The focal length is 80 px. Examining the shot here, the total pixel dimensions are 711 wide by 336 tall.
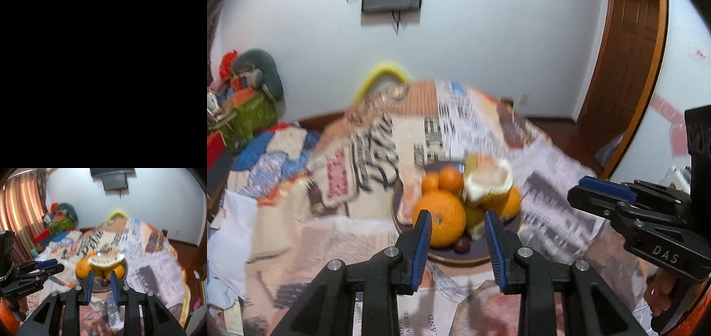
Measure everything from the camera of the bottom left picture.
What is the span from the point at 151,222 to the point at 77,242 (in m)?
1.374

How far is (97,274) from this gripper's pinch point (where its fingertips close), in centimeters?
12.3

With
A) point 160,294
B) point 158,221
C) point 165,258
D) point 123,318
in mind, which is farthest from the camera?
point 158,221

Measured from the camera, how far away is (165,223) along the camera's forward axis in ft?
3.441

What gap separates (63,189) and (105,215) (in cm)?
117.0

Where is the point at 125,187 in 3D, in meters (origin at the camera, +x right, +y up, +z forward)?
(0.374, 1.034, 0.875)

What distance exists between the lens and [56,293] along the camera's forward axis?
0.211 feet

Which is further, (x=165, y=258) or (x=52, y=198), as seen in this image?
(x=52, y=198)

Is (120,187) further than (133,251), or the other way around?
(120,187)

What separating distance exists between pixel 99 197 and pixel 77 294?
1544mm

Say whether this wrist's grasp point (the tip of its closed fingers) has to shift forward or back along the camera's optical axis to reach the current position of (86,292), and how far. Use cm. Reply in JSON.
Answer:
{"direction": "back", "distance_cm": 5.6}

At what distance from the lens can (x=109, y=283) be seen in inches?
9.62

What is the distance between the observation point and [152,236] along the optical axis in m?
0.437

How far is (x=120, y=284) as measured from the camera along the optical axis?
0.286 feet

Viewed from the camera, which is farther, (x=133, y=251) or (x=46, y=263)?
(x=133, y=251)

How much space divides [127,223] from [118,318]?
0.599 meters

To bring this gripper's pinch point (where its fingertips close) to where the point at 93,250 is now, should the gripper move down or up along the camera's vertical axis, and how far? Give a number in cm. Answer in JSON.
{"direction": "up", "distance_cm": 5.3}

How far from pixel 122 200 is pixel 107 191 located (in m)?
0.293

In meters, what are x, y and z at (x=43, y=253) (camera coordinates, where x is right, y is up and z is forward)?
(-0.697, 0.005, 0.776)

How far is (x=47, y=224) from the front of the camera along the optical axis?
141.8cm

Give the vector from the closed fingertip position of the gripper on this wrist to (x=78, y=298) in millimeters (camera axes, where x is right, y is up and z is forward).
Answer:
(-23, -6, -64)

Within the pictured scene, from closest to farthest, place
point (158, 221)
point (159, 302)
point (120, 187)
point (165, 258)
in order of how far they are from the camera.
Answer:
point (159, 302), point (165, 258), point (120, 187), point (158, 221)

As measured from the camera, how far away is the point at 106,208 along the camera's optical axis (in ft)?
4.277

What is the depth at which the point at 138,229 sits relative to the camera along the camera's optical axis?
0.509 m

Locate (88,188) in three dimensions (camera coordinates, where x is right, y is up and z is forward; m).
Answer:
(-0.241, 1.221, 1.110)

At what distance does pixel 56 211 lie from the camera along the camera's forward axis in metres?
1.419

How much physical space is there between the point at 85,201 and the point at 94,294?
5.285 ft
